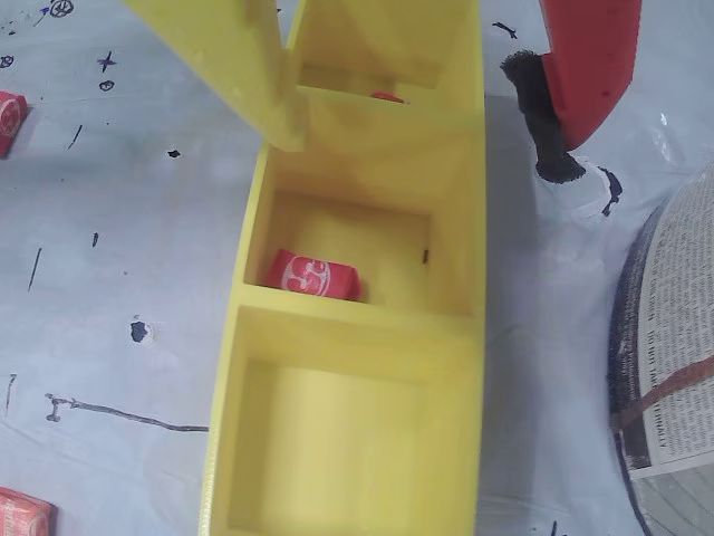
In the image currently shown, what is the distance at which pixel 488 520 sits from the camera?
25.8cm

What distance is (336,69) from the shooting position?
36.6 centimetres

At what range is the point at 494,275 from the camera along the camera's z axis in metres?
0.323

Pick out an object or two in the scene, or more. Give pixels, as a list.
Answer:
- yellow box [357, 326]

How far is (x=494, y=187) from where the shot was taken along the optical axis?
354 mm

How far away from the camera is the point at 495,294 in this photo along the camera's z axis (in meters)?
0.317
